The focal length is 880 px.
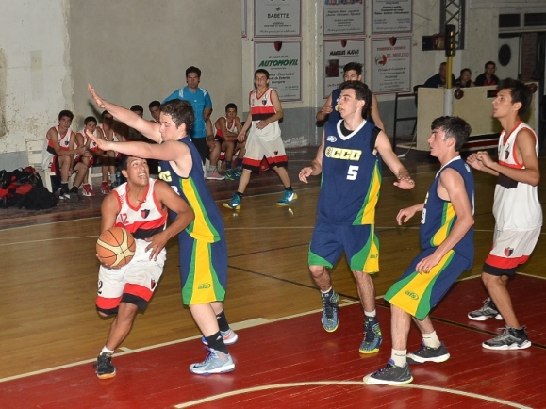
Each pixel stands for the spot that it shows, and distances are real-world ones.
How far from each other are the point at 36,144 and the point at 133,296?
924 centimetres

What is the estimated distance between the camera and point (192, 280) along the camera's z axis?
6.13 m

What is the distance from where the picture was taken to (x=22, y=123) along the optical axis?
49.4 feet

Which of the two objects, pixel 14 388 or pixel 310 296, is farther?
pixel 310 296

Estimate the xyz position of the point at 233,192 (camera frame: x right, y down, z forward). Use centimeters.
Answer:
(-64, -19, 1420)

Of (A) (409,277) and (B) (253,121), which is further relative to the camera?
(B) (253,121)

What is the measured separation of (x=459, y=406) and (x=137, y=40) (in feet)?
39.7

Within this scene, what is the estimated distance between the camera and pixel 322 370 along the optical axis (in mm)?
6417

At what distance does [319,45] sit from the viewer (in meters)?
19.4

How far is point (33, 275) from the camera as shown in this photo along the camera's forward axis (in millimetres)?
9437

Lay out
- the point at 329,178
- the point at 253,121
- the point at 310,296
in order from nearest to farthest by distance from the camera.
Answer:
the point at 329,178
the point at 310,296
the point at 253,121

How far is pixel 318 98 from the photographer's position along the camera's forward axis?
63.9 feet

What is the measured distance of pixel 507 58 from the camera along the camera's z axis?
73.8 feet

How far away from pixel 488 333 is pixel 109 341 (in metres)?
3.13

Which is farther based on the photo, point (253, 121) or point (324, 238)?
point (253, 121)

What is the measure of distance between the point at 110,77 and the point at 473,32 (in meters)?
9.58

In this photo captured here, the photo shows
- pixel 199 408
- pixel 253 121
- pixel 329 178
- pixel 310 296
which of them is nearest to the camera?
pixel 199 408

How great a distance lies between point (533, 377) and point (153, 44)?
1190 cm

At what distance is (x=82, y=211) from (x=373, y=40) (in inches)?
389

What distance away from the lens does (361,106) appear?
6.60m

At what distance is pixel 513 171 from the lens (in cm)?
653

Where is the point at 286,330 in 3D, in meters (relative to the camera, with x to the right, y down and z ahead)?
(0.11, 1.06, 7.43)

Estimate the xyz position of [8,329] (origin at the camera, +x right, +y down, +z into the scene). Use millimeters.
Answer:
(-2281, 1076, 7604)
